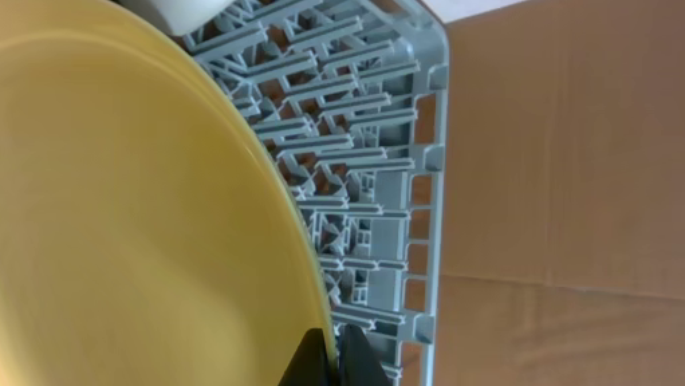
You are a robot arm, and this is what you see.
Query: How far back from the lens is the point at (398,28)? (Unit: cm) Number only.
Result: 49.5
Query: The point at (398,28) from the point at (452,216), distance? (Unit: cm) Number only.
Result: 29.6
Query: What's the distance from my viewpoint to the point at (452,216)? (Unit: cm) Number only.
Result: 66.4
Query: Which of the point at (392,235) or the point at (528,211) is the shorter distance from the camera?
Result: point at (392,235)
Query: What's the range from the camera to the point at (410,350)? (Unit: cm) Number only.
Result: 48.3
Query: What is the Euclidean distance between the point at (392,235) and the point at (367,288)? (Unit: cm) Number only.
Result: 6.8
